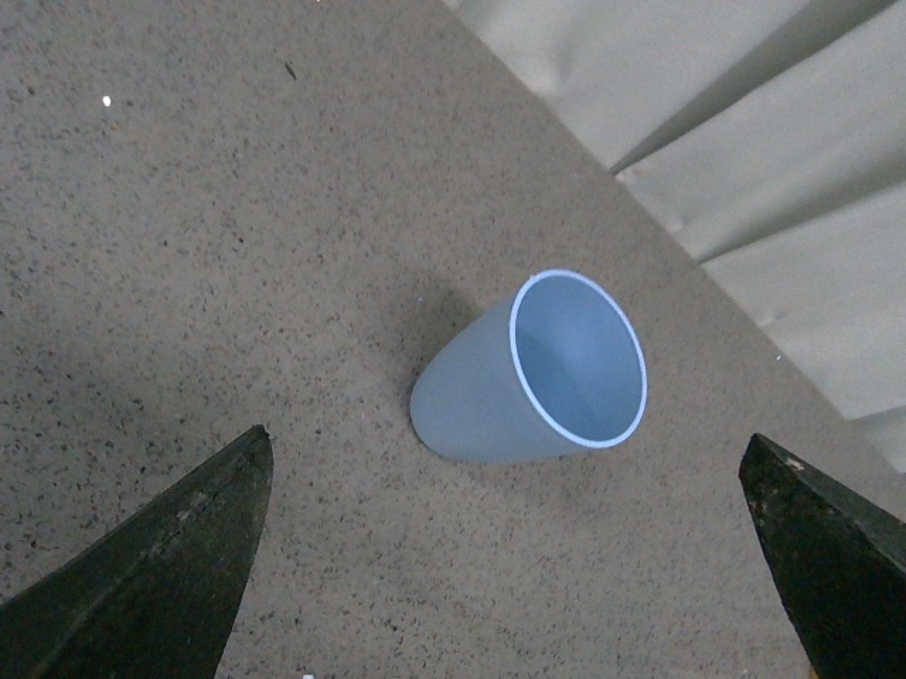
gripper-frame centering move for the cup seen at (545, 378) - Right: 4 centimetres; down: 9 centimetres.
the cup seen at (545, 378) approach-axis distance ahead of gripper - 17 centimetres.
